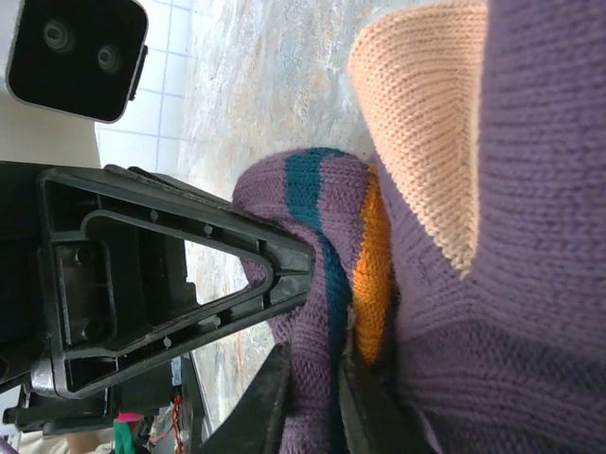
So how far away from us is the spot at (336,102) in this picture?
~0.134 m

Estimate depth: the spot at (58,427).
~0.322 m

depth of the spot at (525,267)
~0.059 m

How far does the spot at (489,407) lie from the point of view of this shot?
~0.062 m

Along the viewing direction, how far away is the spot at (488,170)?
~0.067 m

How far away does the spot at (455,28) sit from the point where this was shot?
~0.077 m

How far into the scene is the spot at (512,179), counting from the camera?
~0.061 m

